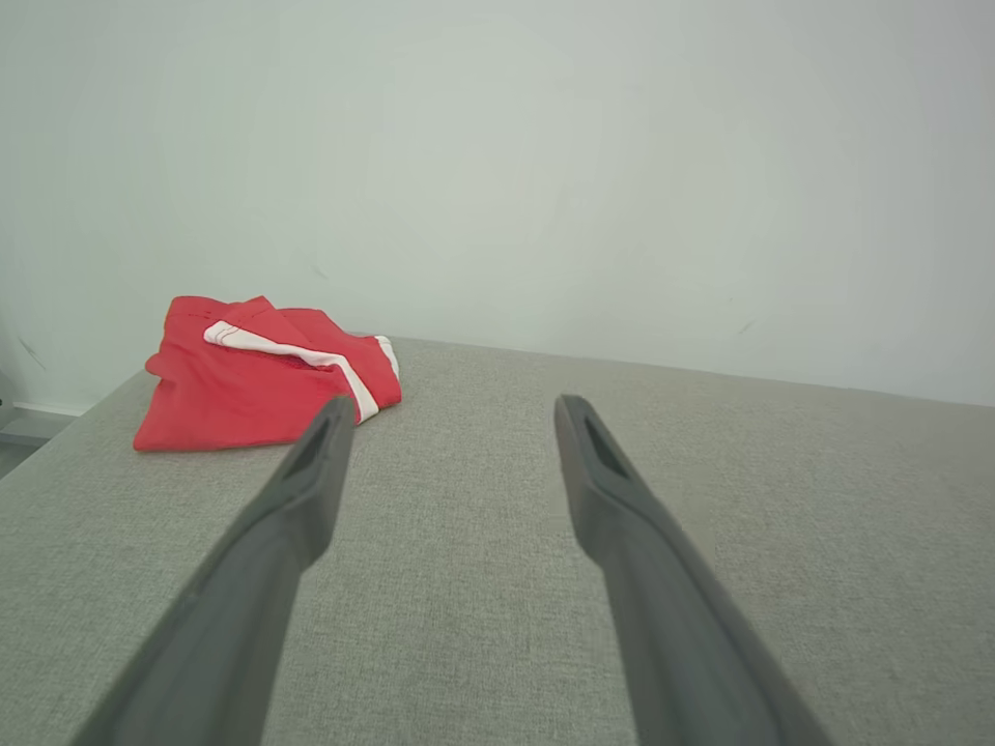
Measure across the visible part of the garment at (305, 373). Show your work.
Actual span ~ 17.1 cm
Edge pixels: (152, 373), (397, 373)
Span in the image = 397 - 152 = 245 px
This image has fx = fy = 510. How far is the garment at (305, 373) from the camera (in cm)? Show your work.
Depth = focal length * actual span / span in the image = 510 * 17.1 / 245 = 35.6 cm
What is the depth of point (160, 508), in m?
0.28
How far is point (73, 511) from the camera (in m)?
0.28
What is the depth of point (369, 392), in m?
0.36
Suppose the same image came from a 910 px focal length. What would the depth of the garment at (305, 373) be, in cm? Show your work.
Depth = focal length * actual span / span in the image = 910 * 17.1 / 245 = 63.5 cm
